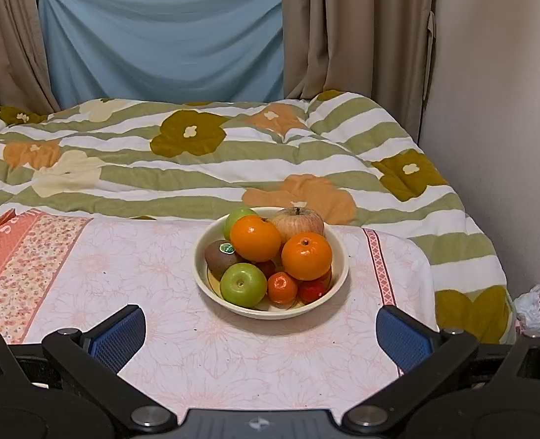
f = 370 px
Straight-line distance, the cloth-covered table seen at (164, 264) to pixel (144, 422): 45.6 cm.
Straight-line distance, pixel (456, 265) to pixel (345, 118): 70.3 cm.
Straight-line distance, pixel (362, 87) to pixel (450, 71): 37.3 cm.
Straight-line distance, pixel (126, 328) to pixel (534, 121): 109.1 cm.
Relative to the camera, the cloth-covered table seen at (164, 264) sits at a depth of 49.3 cm.
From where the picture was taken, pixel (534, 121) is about 80.6 cm away.
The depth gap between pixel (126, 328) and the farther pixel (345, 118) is 113.1 cm.
